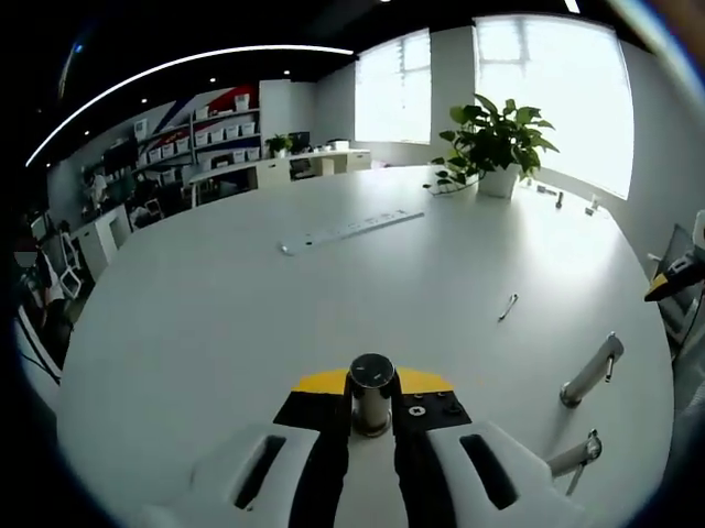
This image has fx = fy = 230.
Which of the two, the point at (371, 397) or the point at (529, 190), is further from the camera?
the point at (529, 190)
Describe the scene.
A wide-angle view shows a gripper with black and yellow tips around a metal cylinder at a white table. A leafy plant in a white pot, a long flat strip and some small metal parts are on the table. Behind it are bright windows, shelves with white bins and a desk.
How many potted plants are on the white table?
There is one potted plant on the white table.
distance from camera to the point at (372, 238)?
369 millimeters from the camera.
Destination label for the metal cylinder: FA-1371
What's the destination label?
The destination label is FA-1371.
Between the point at (512, 259) and the point at (512, 164), which is at greater depth?
I think the point at (512, 164).
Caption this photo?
A robot gripper holds a metal cylinder over a large white table in an office.
